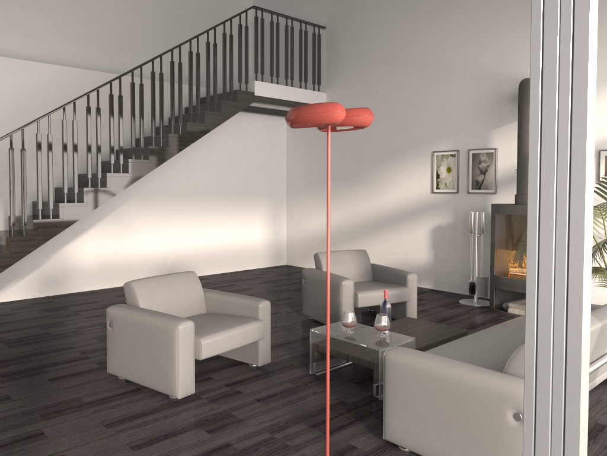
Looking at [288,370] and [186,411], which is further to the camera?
[288,370]

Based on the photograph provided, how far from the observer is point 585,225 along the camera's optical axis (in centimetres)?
136

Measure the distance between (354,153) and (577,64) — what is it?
702 cm

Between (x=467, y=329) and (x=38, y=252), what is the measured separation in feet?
17.4

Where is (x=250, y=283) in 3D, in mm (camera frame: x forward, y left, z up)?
(7771, 785, -1121)

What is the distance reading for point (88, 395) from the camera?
3.60 meters

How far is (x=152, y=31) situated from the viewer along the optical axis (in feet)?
28.8

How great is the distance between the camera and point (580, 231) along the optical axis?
1.37m

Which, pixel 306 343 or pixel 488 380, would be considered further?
pixel 306 343

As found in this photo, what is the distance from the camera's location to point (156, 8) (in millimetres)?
8828

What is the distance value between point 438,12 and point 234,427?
6.13m

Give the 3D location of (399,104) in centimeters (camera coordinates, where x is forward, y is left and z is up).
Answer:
(771, -141, 152)

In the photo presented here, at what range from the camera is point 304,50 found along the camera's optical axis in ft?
27.9

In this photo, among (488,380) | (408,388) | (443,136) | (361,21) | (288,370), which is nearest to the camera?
(488,380)

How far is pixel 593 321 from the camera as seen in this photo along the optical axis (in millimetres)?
2867

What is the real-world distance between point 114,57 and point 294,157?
3.38 metres

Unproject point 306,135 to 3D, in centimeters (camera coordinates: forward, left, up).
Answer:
(918, -5, 127)

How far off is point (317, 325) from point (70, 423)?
9.02ft

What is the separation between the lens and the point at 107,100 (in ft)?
24.0

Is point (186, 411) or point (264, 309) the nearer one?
point (186, 411)

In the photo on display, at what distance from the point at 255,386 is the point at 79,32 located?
6.54 metres

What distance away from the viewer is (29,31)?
7508 mm

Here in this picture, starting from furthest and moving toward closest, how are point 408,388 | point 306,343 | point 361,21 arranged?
point 361,21 > point 306,343 > point 408,388
